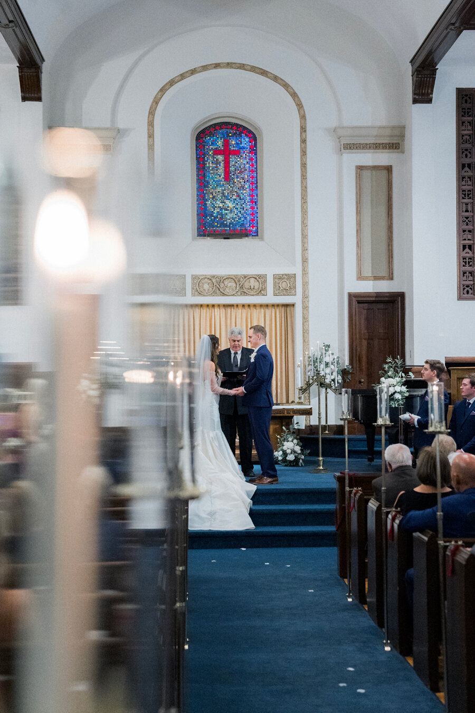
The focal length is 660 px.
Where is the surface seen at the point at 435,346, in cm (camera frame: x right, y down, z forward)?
(288, -15, 960)

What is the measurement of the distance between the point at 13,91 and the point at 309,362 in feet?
18.0

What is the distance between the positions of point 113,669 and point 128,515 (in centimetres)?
13

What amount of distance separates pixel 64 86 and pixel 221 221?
10.3 feet

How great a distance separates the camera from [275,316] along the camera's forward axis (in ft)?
34.6

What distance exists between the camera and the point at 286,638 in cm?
374

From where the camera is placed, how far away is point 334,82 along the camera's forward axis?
405 inches

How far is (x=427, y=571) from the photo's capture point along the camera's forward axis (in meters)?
2.92

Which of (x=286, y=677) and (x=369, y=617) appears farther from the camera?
(x=369, y=617)

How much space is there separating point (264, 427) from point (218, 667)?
11.9 ft

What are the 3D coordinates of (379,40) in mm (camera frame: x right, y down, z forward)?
(2195, -4893, 10234)

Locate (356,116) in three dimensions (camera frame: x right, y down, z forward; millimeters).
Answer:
(1844, -3708, 10234)

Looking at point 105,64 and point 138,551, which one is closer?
point 138,551

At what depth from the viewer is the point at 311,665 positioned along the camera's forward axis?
3.36 m

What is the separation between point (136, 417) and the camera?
2.10 ft

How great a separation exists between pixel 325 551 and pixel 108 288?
5660mm

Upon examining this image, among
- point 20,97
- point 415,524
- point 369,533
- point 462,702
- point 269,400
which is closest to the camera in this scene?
point 462,702

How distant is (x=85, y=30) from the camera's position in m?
10.1

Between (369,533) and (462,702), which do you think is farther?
(369,533)

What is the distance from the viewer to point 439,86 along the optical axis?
9.78 m

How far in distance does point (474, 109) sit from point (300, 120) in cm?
259

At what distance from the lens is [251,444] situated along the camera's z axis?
7434 mm

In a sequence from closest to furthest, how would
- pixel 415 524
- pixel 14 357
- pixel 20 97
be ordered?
1. pixel 14 357
2. pixel 415 524
3. pixel 20 97
